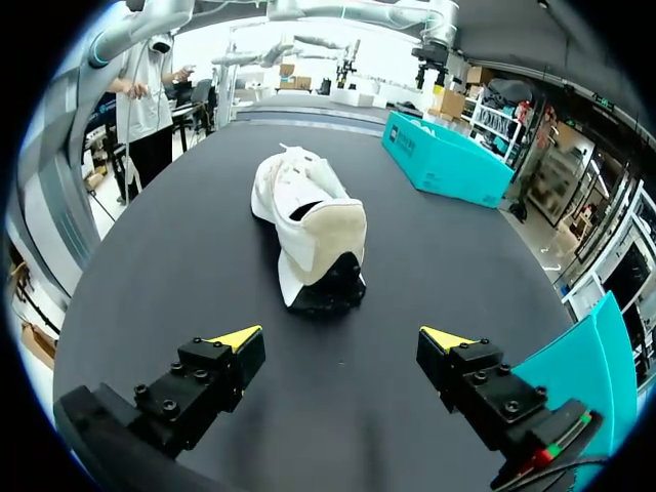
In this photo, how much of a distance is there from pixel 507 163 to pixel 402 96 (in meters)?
2.31

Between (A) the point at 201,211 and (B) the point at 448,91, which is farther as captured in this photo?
(B) the point at 448,91

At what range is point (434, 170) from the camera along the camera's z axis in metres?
0.45

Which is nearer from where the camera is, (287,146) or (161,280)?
(161,280)

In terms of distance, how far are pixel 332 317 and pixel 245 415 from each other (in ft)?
0.45

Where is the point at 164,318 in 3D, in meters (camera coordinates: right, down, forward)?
(-0.199, 0.074, 0.171)

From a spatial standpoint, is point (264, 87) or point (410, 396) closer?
point (410, 396)

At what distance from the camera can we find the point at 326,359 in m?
0.19

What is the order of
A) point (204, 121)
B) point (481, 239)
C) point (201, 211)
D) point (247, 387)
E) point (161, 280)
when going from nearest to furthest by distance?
point (247, 387), point (161, 280), point (201, 211), point (481, 239), point (204, 121)

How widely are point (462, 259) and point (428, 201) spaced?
18.0 centimetres

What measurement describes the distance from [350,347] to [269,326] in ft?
0.28

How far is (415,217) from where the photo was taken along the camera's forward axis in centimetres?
39.1

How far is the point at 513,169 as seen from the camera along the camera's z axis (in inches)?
85.37

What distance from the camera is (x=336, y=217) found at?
0.16m

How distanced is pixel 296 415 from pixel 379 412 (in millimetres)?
75

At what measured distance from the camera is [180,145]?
223.9cm

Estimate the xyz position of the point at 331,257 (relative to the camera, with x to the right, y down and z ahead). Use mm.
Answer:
(-9, 4, 172)

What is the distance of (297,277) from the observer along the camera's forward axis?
205mm

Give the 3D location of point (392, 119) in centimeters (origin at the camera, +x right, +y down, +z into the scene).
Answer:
(17.0, -45.8, 62.5)

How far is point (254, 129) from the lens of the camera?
67.1 cm

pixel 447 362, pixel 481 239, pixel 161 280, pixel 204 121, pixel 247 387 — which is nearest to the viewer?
pixel 447 362

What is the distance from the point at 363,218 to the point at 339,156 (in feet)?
1.47

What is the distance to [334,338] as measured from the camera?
205 millimetres
